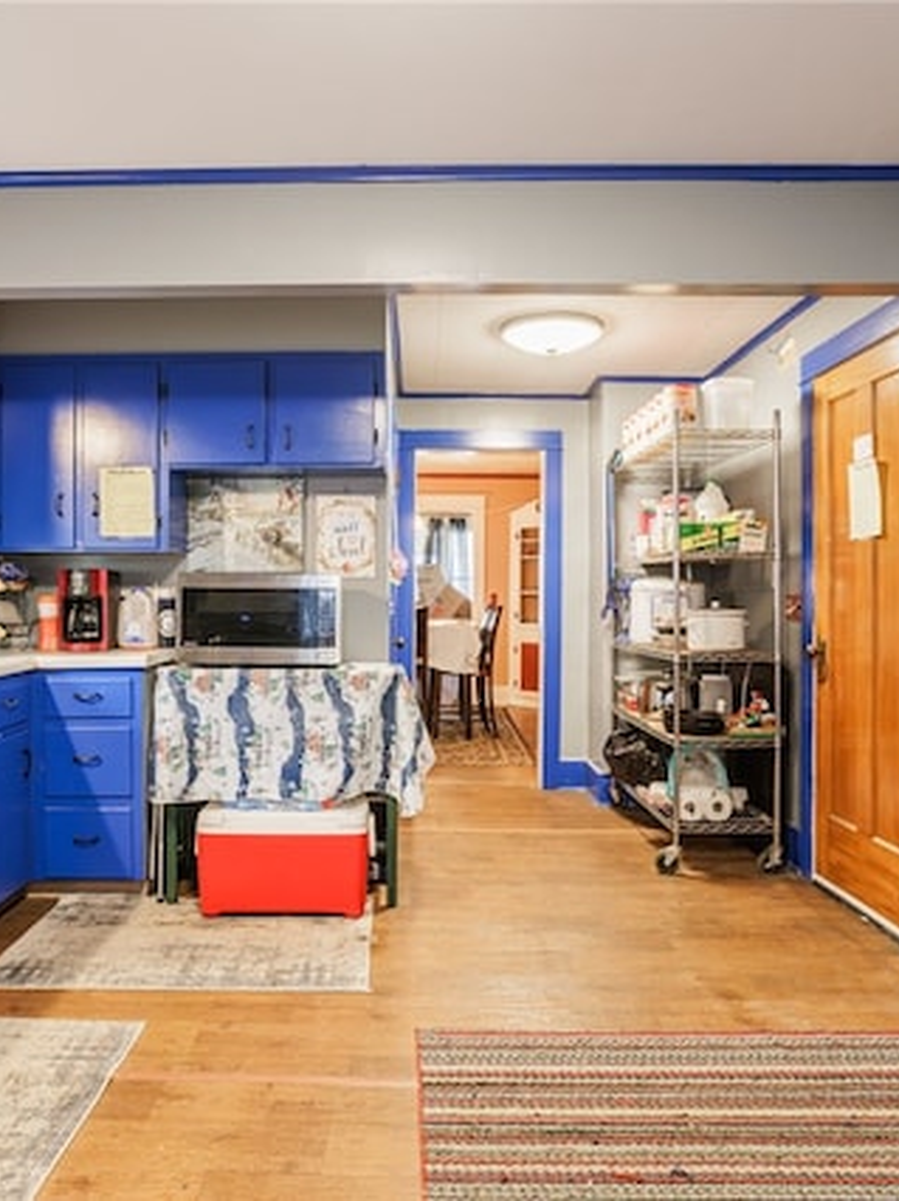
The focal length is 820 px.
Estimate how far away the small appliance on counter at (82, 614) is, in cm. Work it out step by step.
Edge pixels: (86, 568), (86, 651)
True size ≈ 33.3 cm
Size in the image = 651 - 568 = 83 px
Distance = focal length × true size / size in the image = 820 × 33.3 / 83 = 329.0 cm
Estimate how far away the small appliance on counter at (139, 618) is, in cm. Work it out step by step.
Edge pixels: (137, 586), (137, 649)
True size ≈ 25.8 cm
Size in the image = 649 - 586 = 63 px
Distance = focal length × true size / size in the image = 820 × 25.8 / 63 = 335.8 cm
